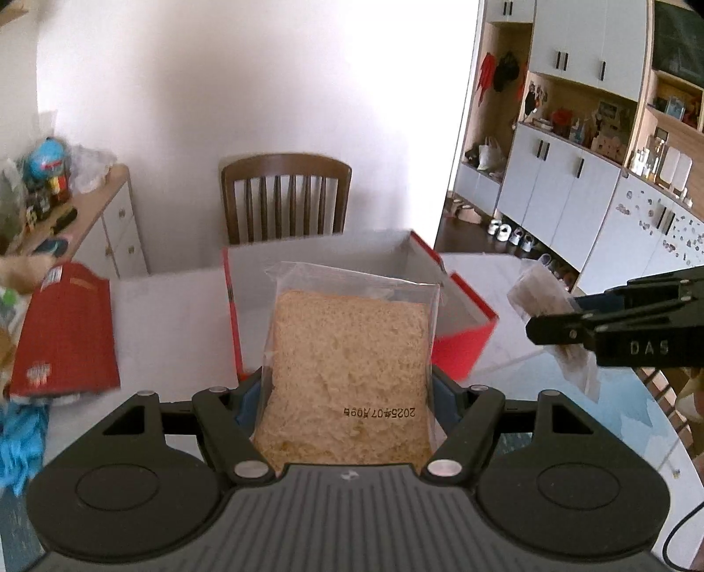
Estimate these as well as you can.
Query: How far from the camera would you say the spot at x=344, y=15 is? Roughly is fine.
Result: 81 centimeters
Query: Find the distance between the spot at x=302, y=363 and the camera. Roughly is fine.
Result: 15 centimeters
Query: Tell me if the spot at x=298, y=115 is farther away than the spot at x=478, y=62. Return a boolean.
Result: false
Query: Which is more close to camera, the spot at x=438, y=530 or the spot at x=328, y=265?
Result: the spot at x=438, y=530
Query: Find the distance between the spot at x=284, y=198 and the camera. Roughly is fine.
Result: 117 centimeters
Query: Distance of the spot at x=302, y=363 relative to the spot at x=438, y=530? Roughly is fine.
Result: 11 centimeters
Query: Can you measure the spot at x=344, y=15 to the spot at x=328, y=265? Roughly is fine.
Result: 95 centimeters
